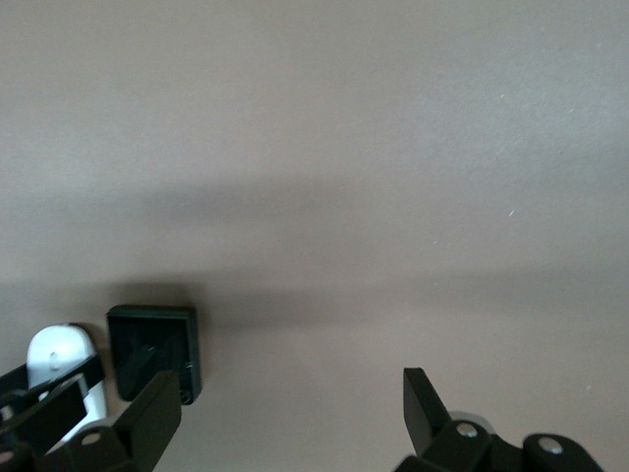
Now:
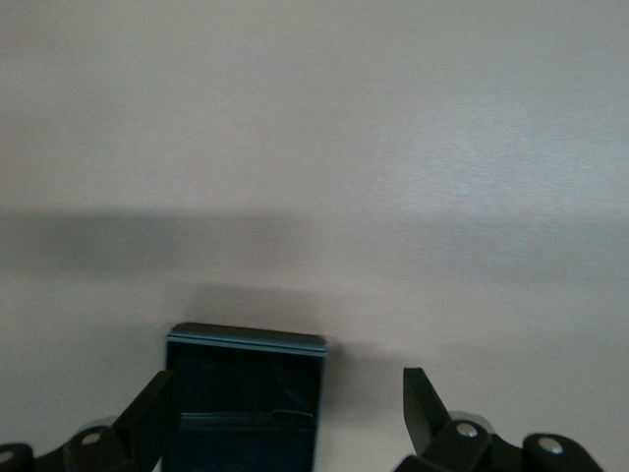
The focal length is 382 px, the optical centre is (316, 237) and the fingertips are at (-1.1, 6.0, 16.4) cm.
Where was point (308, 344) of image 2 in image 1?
[183, 312]
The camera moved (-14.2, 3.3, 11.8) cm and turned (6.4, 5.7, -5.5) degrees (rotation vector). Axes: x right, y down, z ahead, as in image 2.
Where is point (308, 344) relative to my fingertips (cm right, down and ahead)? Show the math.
Same point in image 1: (183, 312)
Lens distortion: small
With the camera's turn undone = (183, 312) rotated by (-6.4, -5.7, 5.5) degrees = (125, 346)
Parallax in x = 125 − 308 = -183 px
Pixels from centre = 125 − 316 = -191 px
Depth = (focal length × move right − pixels from centre × move ahead) / parallax = (382 × (-14.2) − (-191) × 11.8) / (-183) = (-5424.4 − (-2253.8)) / (-183) = -3170.6 / (-183) = 17.3 cm
Right of the camera = (x − centre x) × depth / focal length = (308 − 316) × 17.3 / 382 = -0.4 cm
Down from the camera = (y − centre y) × depth / focal length = (344 − 237) × 17.3 / 382 = 4.8 cm
Offset = (right, down, depth) − fingertips = (-0.4, 4.8, 17.3) − (-1.1, 6.0, 16.4) = (0.7, -1.2, 0.9) cm
Would the fingertips close on that exact spot? maybe
